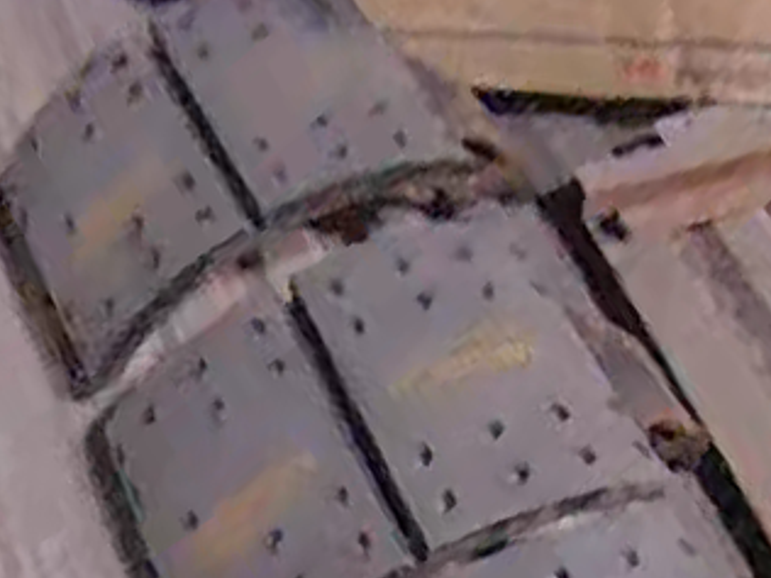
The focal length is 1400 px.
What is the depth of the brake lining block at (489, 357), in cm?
78.4
